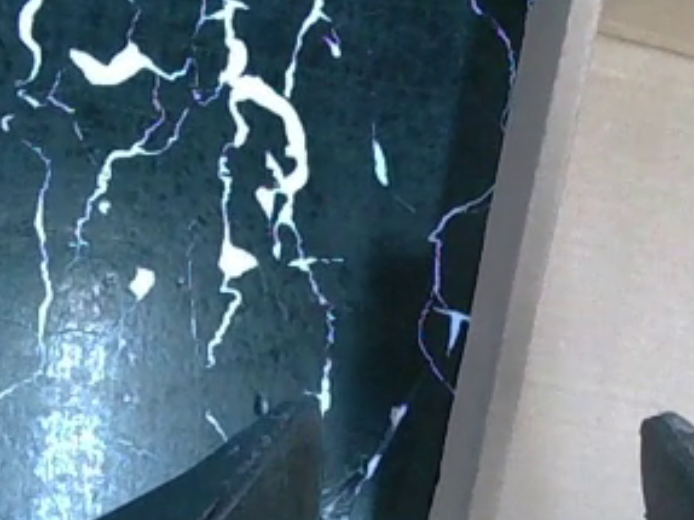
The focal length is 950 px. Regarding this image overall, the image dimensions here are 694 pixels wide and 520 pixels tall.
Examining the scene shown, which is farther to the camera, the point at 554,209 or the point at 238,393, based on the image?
the point at 238,393

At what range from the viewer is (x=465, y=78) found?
0.719 ft

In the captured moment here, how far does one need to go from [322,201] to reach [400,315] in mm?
31

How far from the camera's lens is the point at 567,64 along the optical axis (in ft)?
0.516

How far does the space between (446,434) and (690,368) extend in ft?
0.200

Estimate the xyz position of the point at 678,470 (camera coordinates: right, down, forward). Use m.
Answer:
(0.043, 0.027, 0.116)

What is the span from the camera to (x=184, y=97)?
0.219 meters

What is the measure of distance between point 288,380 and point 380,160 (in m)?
0.054

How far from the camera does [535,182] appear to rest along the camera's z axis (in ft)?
0.519

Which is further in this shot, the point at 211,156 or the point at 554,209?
the point at 211,156

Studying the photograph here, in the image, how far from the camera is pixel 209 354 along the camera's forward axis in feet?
0.717

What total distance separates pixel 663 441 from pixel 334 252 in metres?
0.108

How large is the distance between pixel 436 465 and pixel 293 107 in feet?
0.290

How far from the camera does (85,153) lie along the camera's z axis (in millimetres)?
219

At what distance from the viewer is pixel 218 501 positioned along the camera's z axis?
0.103 meters

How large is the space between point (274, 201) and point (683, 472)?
12.7 cm

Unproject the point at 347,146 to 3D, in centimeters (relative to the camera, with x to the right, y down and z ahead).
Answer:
(0.1, -2.6, 21.9)

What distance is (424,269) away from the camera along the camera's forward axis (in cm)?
21.9

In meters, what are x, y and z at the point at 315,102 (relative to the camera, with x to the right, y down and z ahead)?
(-0.006, -0.035, 0.219)

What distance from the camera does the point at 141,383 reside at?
0.717 feet
